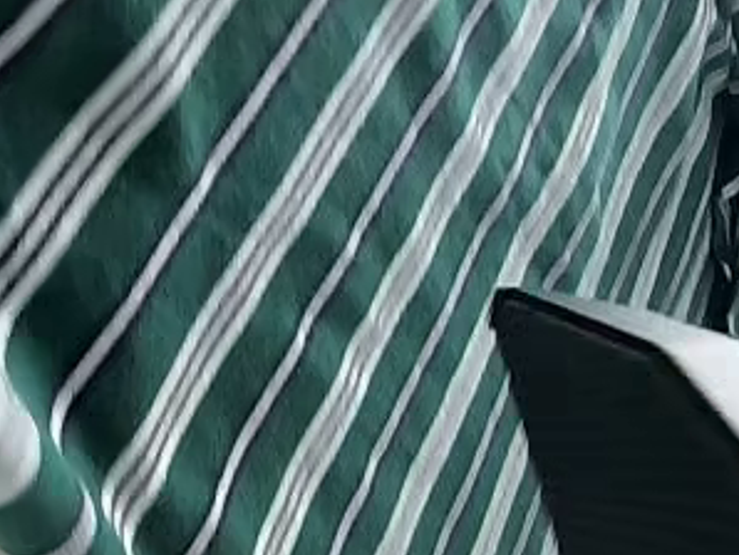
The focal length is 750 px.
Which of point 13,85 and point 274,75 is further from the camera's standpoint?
point 274,75

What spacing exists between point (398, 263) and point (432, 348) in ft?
0.09

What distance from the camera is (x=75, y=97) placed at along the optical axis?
3.87 inches

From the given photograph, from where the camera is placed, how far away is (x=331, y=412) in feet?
0.52

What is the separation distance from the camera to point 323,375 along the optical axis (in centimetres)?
15.3

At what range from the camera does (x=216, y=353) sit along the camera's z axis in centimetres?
12.8

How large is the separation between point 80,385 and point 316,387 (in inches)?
2.18

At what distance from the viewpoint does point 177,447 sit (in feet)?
0.41

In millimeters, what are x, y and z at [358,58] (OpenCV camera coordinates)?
(-2, -42, 145)

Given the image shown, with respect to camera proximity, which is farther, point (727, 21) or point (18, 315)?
point (727, 21)

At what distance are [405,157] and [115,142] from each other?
7.1 cm

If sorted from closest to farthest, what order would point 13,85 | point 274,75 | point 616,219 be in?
point 13,85, point 274,75, point 616,219

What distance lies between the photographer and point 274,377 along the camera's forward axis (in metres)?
0.14

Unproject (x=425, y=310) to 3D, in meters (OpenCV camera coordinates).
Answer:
(0.012, 0.008, 0.176)

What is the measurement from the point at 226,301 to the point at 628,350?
0.226 ft

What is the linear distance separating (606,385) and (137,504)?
0.08m

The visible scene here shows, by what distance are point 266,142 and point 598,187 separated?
0.13 meters

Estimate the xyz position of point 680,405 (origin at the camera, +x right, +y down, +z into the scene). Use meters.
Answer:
(0.026, 0.011, 0.072)

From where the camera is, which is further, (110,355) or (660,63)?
(660,63)

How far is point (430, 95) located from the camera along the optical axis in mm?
163

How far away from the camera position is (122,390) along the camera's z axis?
0.370 ft

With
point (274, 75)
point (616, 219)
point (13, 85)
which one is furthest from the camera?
point (616, 219)

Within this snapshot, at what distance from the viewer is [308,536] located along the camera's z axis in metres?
0.16
